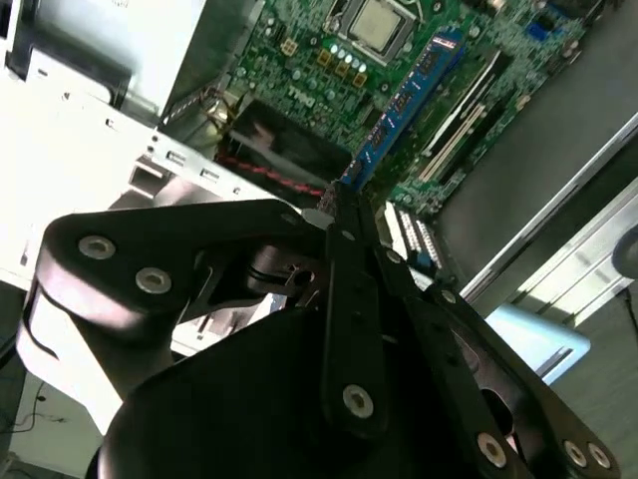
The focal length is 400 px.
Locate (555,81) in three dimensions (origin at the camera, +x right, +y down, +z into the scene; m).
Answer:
(0.204, -0.132, 0.334)

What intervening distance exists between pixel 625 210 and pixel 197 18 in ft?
1.507

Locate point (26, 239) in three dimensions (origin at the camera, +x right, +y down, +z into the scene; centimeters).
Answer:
(-35.2, 0.3, 47.2)

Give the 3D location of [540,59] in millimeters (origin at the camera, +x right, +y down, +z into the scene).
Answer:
(194, -154, 339)

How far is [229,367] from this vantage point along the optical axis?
70 mm

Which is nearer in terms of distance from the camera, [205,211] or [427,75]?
[205,211]

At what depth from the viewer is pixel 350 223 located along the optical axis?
137 mm

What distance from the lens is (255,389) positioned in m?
0.068

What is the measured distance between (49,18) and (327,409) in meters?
0.253

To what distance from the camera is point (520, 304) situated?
1.609 feet

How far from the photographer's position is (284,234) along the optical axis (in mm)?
110

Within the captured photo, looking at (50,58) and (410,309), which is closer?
(410,309)

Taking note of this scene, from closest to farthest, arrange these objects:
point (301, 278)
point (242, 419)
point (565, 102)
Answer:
1. point (242, 419)
2. point (301, 278)
3. point (565, 102)

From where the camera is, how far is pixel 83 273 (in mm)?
70

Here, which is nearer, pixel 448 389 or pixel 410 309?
pixel 448 389

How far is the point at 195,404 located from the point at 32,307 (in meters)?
0.046

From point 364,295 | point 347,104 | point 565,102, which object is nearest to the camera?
point 364,295

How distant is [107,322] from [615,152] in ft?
0.886

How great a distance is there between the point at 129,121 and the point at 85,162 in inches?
9.43

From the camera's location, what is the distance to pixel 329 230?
0.124 meters

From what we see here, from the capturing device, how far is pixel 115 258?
75 millimetres

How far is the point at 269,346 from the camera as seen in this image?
0.078 meters

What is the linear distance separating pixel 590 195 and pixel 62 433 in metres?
2.339
